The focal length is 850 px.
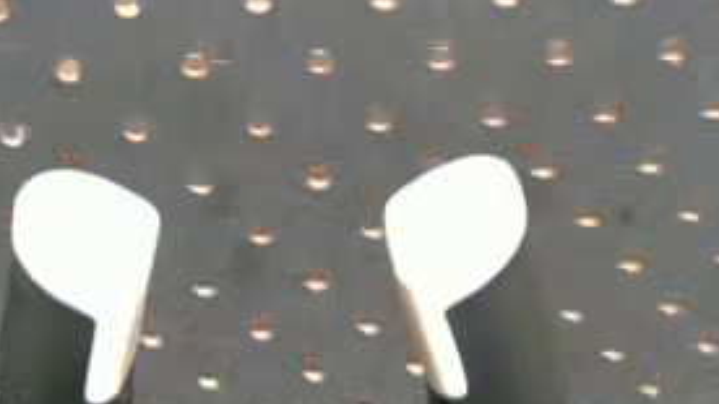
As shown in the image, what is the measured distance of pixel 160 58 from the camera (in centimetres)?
17.0

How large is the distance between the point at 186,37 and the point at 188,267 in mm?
54

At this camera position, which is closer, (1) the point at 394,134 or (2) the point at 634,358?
(1) the point at 394,134

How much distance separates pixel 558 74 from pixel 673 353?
8.7 centimetres

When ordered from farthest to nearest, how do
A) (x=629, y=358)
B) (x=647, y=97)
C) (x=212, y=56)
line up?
1. (x=629, y=358)
2. (x=647, y=97)
3. (x=212, y=56)

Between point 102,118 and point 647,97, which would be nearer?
point 102,118

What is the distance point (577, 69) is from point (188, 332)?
0.11 metres

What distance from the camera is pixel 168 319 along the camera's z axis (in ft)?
0.65

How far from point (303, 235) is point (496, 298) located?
11.8 centimetres

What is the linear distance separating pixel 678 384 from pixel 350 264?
9.9cm

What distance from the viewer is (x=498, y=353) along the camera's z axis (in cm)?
8.1

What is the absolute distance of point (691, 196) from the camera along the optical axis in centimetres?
21.0

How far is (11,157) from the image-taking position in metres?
0.17

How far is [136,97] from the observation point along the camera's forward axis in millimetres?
173

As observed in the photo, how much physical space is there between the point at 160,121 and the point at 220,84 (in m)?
0.01

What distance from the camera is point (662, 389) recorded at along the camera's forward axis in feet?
0.77

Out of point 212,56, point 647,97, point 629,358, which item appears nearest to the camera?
point 212,56

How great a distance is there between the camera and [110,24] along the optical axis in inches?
6.53

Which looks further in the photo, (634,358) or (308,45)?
(634,358)

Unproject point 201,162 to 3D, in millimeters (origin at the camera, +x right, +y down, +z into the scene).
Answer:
(-35, -9, 182)

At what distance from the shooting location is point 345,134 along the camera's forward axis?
0.609 feet

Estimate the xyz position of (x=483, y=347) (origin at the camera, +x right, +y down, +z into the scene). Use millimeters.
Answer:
(11, 13, 80)

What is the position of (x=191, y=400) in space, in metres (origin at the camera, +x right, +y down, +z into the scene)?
(-0.042, 0.050, 0.208)
